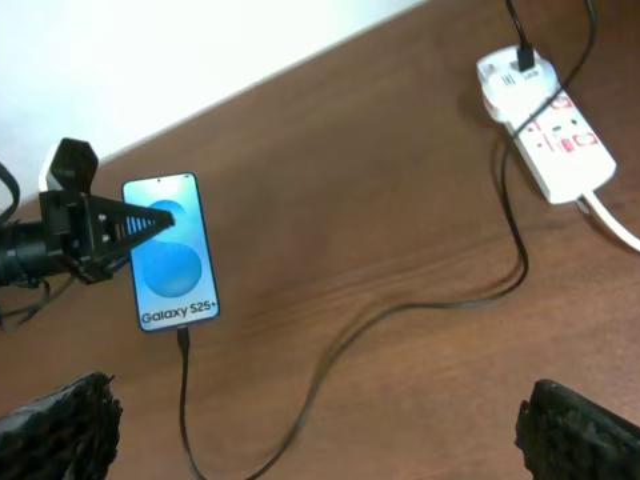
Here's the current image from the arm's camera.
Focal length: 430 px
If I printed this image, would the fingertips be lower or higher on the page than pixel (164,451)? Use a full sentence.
The fingertips are higher in the image.
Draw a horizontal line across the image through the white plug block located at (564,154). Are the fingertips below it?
Yes.
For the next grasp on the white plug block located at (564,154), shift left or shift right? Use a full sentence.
Relative to the end effector, the white plug block located at (564,154) falls on the right.
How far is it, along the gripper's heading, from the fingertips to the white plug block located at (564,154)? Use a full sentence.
The forward distance from the fingertips along the approach axis to the white plug block located at (564,154) is 35.0 centimeters.
